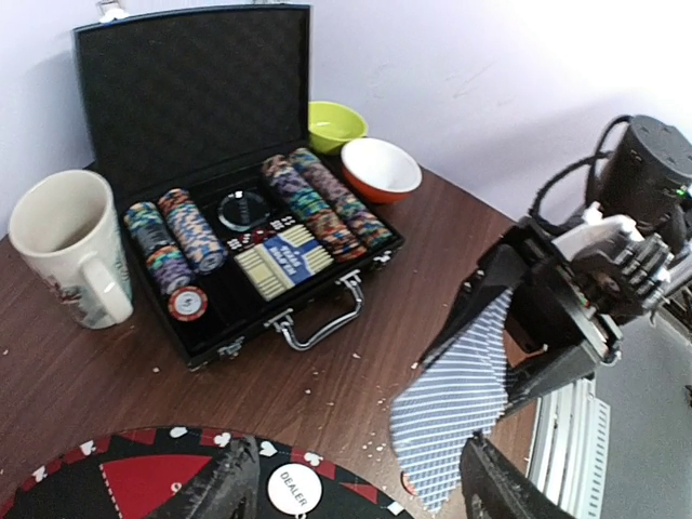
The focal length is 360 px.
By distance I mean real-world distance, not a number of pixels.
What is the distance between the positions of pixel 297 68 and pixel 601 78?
18.62 inches

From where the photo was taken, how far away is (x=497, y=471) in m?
0.069

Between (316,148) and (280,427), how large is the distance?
391 millimetres

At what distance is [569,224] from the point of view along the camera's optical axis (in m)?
0.226

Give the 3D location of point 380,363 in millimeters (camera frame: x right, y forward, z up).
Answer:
(25, 384, -101)

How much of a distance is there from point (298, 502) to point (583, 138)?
660mm

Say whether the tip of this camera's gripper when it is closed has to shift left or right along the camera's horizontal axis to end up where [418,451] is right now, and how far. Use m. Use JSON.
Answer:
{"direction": "right", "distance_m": 0.026}

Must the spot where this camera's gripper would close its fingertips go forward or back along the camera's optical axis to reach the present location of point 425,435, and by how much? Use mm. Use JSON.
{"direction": "forward", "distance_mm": 48}

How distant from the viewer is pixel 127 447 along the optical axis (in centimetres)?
25.3

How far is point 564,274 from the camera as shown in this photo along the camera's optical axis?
0.617 ft

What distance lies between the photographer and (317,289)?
379mm

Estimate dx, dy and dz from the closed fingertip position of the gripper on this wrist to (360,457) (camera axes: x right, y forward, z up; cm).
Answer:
(0.3, 22.5, -12.8)

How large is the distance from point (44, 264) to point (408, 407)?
26.2 centimetres

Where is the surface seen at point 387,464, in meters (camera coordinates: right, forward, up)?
(0.030, 0.321, -0.190)

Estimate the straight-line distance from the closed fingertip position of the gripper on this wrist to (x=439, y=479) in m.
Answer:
0.064

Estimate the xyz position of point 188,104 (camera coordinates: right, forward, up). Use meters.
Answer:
(-0.194, 0.360, 0.191)

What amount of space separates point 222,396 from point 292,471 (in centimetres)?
9.6

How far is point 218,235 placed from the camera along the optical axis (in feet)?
1.305

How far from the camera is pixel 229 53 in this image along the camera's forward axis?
1.181ft

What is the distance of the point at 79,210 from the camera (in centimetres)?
25.5

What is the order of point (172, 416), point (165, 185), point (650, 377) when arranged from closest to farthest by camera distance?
point (172, 416) < point (165, 185) < point (650, 377)

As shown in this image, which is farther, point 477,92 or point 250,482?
point 477,92

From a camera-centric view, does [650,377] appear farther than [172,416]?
Yes

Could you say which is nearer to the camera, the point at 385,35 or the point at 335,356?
the point at 335,356

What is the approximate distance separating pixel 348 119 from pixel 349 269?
1.000ft

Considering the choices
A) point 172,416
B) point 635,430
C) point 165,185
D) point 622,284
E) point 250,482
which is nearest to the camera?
point 250,482

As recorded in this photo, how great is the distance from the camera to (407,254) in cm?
49.0
